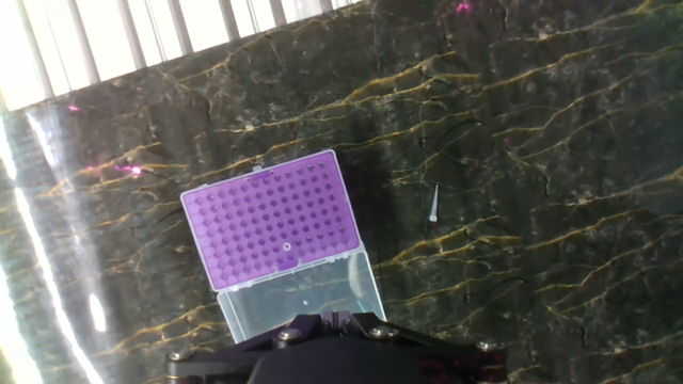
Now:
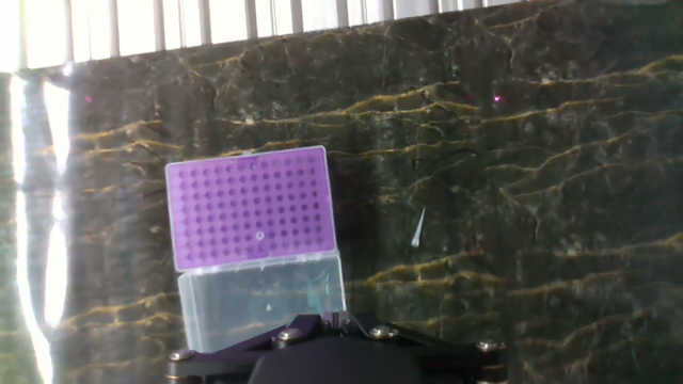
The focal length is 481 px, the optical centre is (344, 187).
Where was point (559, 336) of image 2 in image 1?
[578, 278]
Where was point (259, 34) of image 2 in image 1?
[241, 34]
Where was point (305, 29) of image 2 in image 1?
[288, 20]
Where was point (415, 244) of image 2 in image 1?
[433, 220]
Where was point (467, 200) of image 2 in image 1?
[478, 169]
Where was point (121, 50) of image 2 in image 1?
[100, 75]
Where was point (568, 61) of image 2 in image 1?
[564, 10]
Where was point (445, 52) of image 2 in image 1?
[437, 22]
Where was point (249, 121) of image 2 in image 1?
[249, 127]
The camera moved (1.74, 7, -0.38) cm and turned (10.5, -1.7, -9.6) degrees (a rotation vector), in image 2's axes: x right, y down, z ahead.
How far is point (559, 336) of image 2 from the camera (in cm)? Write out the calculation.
Same point in image 1: (578, 278)
Lens distortion: small
With the camera's turn undone = (578, 278) rotated by (-10.5, 1.7, 9.6) degrees = (583, 419)
Parallax in y = 419 - 336 = 83 px
Pixels from centre = 419 - 187 = 232 px
Depth = (focal length × move down - pixels from centre × move ahead) / parallax = (481 × 7 - 232 × (-0.38)) / 83 = (3367 - (-88.16)) / 83 = 3455.16 / 83 = 41.6 cm
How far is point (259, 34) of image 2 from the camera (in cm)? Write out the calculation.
Same point in image 1: (241, 34)
Lens distortion: small
With the camera's turn undone = (241, 34) rotated by (-10.5, 1.7, 9.6) degrees = (278, 114)
Parallax in y = 114 - 34 = 80 px
Pixels from centre = 114 - 187 = -73 px
Depth = (focal length × move down - pixels from centre × move ahead) / parallax = (481 × 7 - (-73) × (-0.38)) / 80 = (3367 - 27.74) / 80 = 3339.26 / 80 = 41.7 cm
